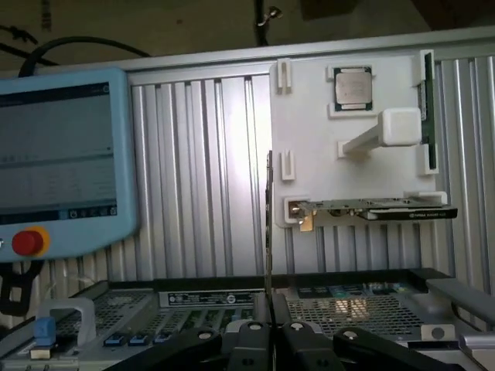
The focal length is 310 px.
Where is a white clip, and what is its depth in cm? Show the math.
Location: (284, 69)
Edge pixels: (284, 59), (284, 93)
Apparent span = 93 - 59 = 34 px
Real span ≈ 4.0 cm
Distance = focal length * real span / apparent span = 310 * 4.0 / 34 = 36.5 cm
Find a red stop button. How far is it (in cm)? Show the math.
Location: (28, 241)
Edge pixels: (27, 230), (27, 256)
Apparent span = 256 - 230 = 26 px
Real span ≈ 2.9 cm
Distance = focal length * real span / apparent span = 310 * 2.9 / 26 = 34.6 cm
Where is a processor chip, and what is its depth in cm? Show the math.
Location: (353, 81)
Edge pixels: (352, 68), (353, 110)
Apparent span = sqrt((353 - 352)^2 + (110 - 68)^2) = 42 px
Real span ≈ 5.1 cm
Distance = focal length * real span / apparent span = 310 * 5.1 / 42 = 37.6 cm
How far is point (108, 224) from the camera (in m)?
0.363
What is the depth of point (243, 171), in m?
0.394
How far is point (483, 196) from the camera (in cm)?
37.4
